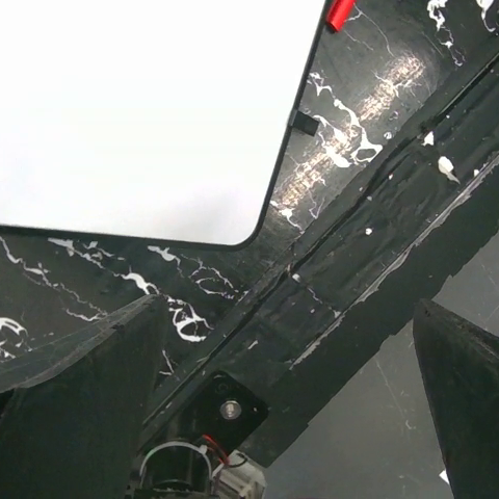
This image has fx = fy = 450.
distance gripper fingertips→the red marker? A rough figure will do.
around 11 inches
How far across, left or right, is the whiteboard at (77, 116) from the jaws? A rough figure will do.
left by 5 inches
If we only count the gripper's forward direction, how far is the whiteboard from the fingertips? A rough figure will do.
around 5 inches
